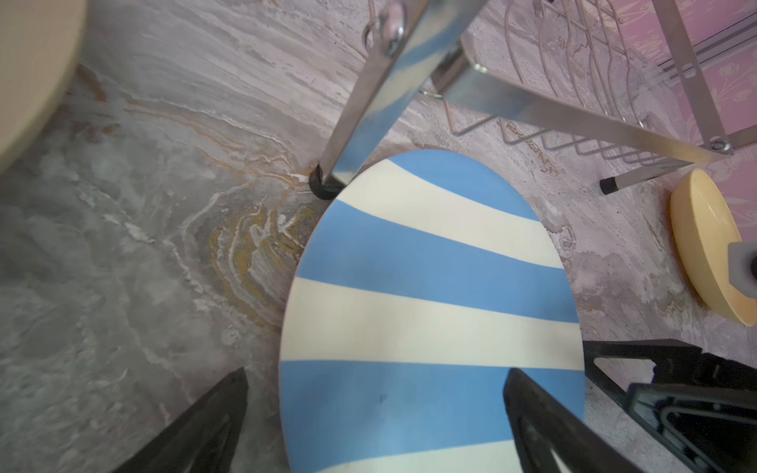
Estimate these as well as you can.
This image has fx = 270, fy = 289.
### If we cropped this photo down to only its left half, would the part of the silver dish rack at [577, 109] still be in it?
no

### Which direction, left or right, would you tug the silver dish rack at [577, 109] to get it nearer the middle of the image?
left

